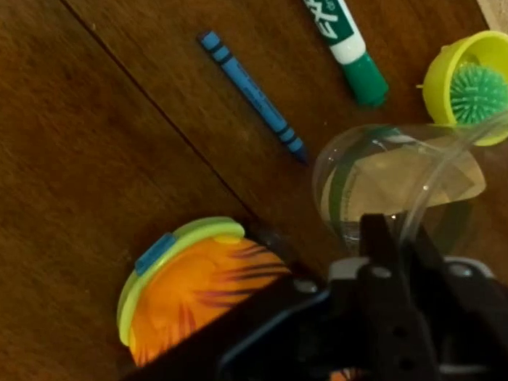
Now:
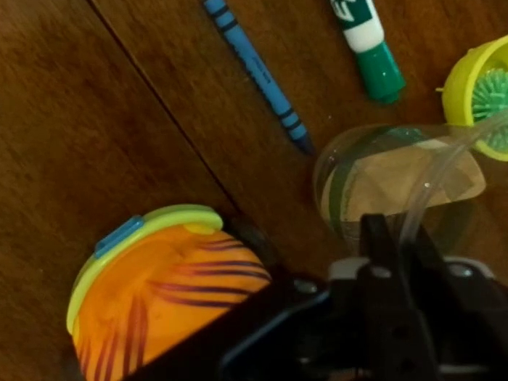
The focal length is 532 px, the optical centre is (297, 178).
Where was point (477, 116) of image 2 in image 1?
[455, 109]
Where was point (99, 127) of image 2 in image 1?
[125, 158]
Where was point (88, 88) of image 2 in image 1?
[112, 125]
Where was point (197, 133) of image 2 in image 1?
[210, 153]
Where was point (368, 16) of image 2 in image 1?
[350, 32]
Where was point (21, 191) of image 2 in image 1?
[63, 224]
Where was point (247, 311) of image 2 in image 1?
on the gripper
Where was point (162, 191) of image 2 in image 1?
[186, 207]
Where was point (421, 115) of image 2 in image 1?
[405, 110]
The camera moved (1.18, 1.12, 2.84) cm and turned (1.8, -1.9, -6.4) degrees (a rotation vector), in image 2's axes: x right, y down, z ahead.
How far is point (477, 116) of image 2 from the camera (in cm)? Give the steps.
In image 1: (455, 109)
Lens distortion: small
Corrected for the turn = (455, 109) rotated by (-1.8, 1.9, 6.4) degrees = (480, 144)
Parallax in y = 144 - 116 = 28 px
Pixels from centre = 144 - 178 = -34 px
Depth = (focal length · move down - pixels from centre · move ahead) / parallax = (532 · 1.12 - (-34) · 2.84) / 28 = (595.84 - (-96.56)) / 28 = 692.4 / 28 = 24.7 cm
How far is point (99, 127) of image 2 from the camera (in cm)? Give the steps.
In image 1: (125, 158)
Lens distortion: small
Corrected for the turn = (125, 158) rotated by (-1.8, 1.9, 6.4) degrees = (147, 157)
Parallax in x = 147 - 99 = 48 px
Pixels from centre = 147 - 297 = -150 px
Depth = (focal length · move right - pixels from centre · move ahead) / parallax = (532 · 1.18 - (-150) · 2.84) / 48 = (627.76 - (-426)) / 48 = 1053.76 / 48 = 22.0 cm
